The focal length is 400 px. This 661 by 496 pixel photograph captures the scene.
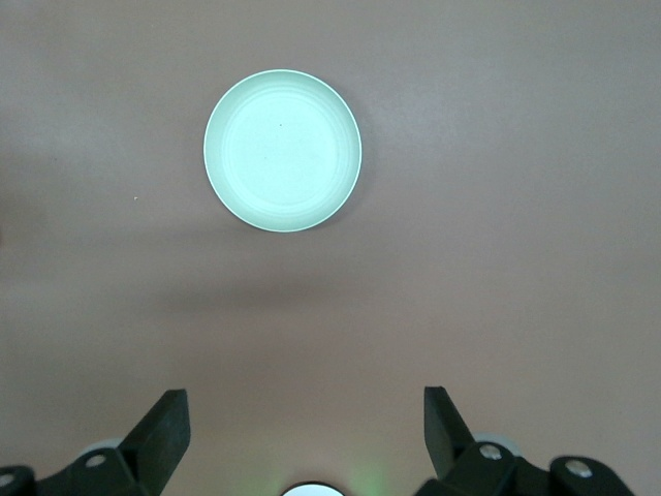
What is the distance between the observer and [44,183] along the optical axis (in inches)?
23.90

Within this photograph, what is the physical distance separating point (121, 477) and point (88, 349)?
683mm

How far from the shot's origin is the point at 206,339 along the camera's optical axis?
0.655m

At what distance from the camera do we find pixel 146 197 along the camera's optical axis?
0.608 metres

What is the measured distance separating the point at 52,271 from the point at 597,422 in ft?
3.055

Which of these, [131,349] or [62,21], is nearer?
[62,21]

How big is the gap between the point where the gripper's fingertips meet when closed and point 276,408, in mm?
562

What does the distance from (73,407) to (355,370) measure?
49.5cm

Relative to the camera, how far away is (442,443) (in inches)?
4.86

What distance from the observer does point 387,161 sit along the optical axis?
586mm

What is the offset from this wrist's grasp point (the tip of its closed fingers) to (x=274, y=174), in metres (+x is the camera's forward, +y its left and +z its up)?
(0.426, 0.076, 0.171)

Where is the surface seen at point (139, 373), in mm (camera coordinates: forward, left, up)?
(671, 327, -210)

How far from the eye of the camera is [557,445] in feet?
2.215

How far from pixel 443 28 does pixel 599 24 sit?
0.209 metres

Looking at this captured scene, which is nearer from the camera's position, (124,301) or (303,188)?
(303,188)

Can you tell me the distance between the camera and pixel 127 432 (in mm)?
693

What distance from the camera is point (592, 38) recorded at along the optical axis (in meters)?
0.541

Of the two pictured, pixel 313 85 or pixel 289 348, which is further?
pixel 289 348

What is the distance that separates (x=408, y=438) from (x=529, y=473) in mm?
641

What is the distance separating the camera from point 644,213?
58.8 centimetres

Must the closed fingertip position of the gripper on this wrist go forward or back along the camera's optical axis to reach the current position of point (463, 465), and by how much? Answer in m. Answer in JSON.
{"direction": "back", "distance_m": 0.063}

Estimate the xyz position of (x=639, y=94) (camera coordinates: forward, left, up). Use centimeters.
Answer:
(55.4, -42.9, 21.7)

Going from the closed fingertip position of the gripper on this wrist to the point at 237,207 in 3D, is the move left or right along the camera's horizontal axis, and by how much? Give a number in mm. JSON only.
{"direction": "left", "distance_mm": 130}

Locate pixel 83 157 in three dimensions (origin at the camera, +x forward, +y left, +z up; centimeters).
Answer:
(59.8, 37.7, 13.9)

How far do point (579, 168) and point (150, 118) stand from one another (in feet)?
2.078
